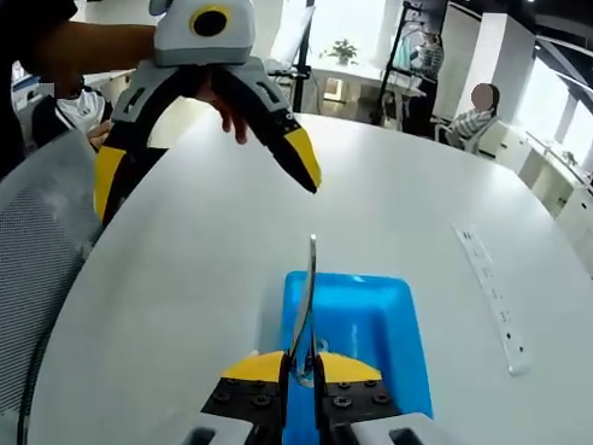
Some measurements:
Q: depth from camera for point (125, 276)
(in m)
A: 0.25 metres
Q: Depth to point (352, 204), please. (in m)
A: 0.41 metres
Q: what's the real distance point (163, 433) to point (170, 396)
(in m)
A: 0.18 metres
